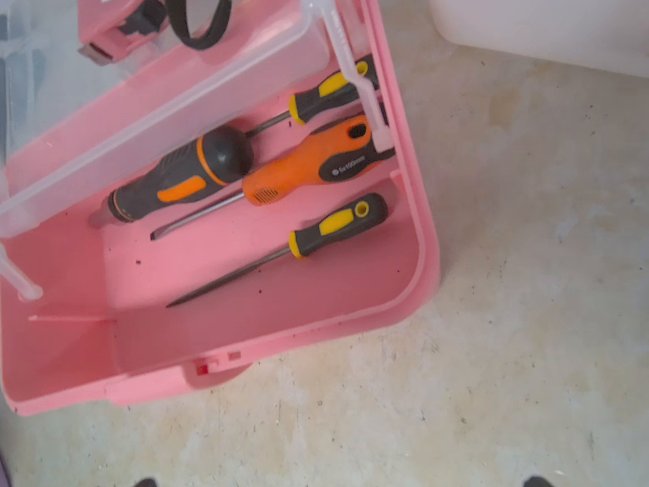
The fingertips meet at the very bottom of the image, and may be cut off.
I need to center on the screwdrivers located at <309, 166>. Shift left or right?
Left
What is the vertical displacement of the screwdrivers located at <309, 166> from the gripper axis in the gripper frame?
4.0 cm up
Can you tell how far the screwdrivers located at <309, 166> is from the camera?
20.3 cm
